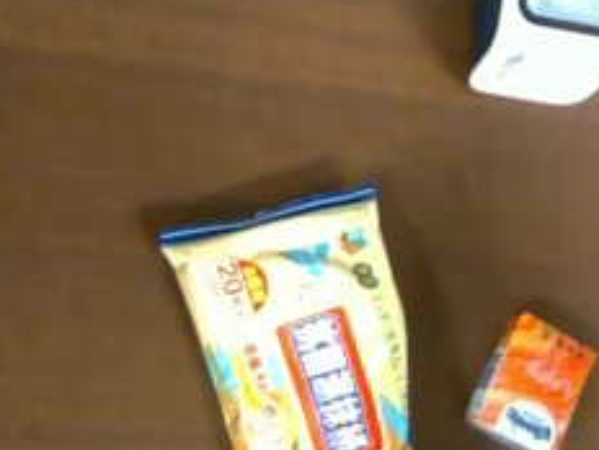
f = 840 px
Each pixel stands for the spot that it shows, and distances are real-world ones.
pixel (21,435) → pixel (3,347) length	2.0 inches
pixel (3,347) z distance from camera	18.9 inches
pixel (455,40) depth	24.0 inches
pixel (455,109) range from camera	23.5 inches
